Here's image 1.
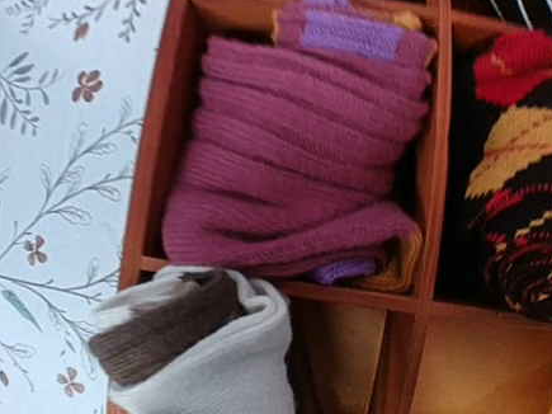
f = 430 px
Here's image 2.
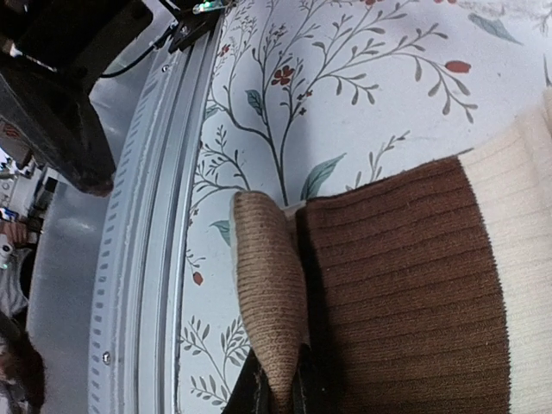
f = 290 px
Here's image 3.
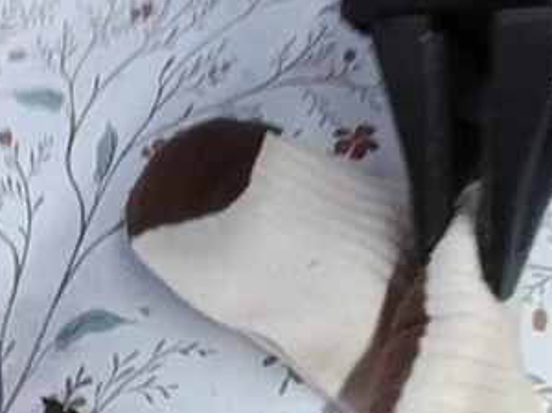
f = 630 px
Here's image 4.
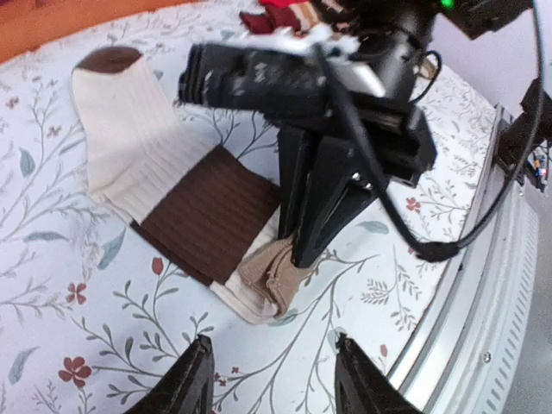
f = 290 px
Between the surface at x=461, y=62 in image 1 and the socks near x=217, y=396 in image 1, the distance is 0.122 metres.
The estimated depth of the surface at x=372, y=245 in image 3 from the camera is 0.197 metres.
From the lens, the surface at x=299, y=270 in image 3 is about 0.194 metres away.
